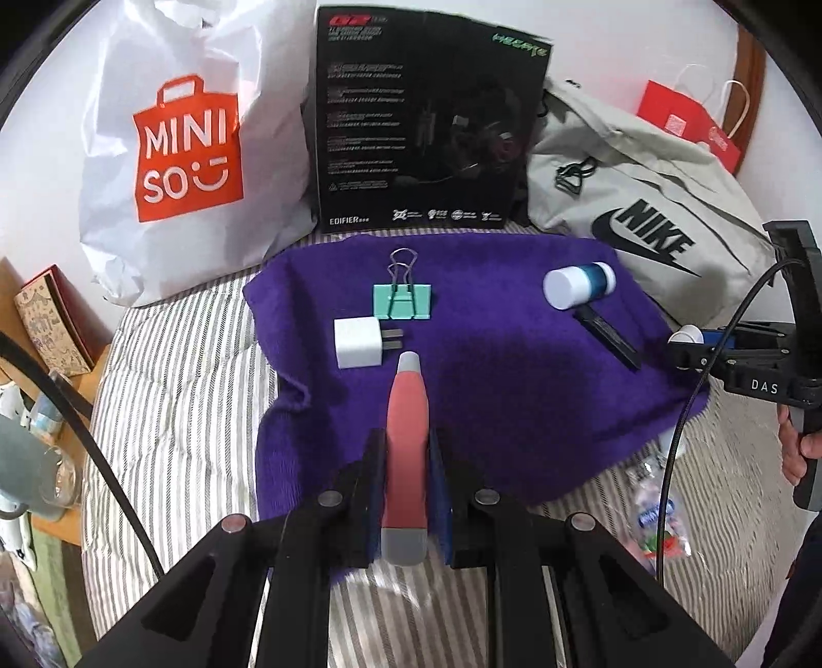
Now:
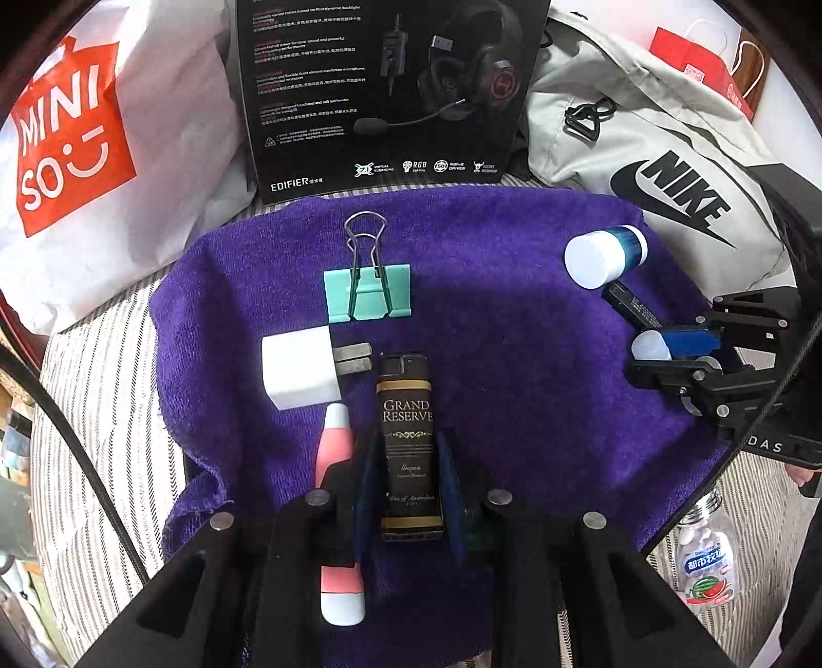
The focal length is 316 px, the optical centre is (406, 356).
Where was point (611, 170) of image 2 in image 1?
[591, 217]
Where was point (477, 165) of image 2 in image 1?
[485, 214]
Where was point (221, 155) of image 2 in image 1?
[296, 192]
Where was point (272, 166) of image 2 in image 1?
[332, 205]
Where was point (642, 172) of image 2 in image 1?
[616, 218]
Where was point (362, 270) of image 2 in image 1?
[399, 286]
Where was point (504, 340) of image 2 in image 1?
[492, 339]
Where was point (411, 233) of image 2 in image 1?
[432, 263]
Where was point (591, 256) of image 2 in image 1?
[562, 285]
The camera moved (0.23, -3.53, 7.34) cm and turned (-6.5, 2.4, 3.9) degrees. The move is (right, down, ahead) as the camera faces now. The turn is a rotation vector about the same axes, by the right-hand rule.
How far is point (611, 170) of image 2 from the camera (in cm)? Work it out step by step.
Match in image 1: (591, 217)
Lens distortion: too large to triangulate
Depth ≈ 19.6 cm
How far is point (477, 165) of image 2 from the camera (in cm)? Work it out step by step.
Match in image 1: (485, 214)
Lens distortion: too large to triangulate
Depth ≈ 23.2 cm
